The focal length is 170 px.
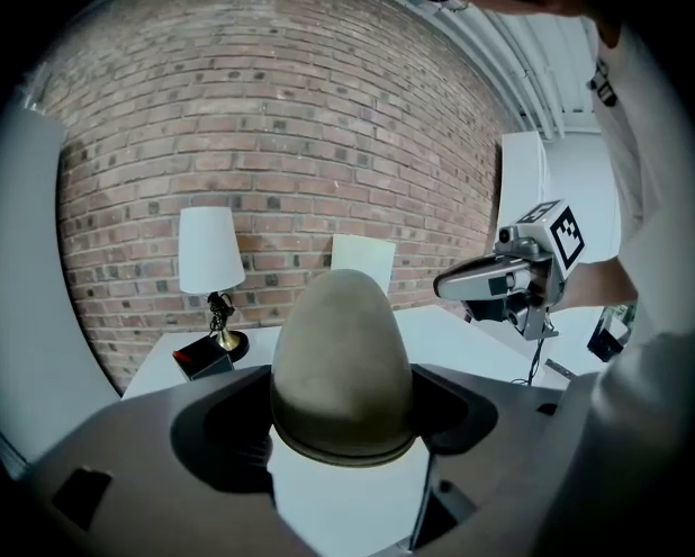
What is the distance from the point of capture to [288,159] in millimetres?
428

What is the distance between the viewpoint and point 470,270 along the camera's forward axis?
0.170m

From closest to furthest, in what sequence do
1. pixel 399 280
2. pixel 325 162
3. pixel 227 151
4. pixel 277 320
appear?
pixel 227 151, pixel 325 162, pixel 277 320, pixel 399 280

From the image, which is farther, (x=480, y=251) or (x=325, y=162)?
(x=480, y=251)

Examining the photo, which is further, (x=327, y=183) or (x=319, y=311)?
(x=327, y=183)

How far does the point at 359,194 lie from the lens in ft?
1.806

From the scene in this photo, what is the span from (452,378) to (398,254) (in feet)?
2.194

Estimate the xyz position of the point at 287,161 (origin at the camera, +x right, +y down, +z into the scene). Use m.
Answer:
(-0.176, -0.346, 0.429)

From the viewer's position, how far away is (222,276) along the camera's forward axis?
31.5cm

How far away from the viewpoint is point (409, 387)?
8.1 cm

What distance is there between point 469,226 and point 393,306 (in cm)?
69.1

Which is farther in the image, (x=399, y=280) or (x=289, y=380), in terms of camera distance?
(x=399, y=280)

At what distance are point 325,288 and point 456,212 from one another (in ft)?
3.167

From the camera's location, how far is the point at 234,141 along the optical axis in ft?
1.140

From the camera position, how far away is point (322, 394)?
7.0 cm

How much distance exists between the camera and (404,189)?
2.019 feet

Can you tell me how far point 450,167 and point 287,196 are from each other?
78.5 centimetres

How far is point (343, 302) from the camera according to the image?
0.336 feet

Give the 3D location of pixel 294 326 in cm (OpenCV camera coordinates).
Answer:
(-3.2, 2.9, 9.6)

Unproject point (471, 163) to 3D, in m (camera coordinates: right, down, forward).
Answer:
(0.715, -0.668, 0.743)

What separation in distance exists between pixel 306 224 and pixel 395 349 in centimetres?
49.9

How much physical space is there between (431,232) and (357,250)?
1.720 ft

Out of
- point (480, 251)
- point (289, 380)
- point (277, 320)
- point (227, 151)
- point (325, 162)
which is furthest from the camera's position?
point (480, 251)
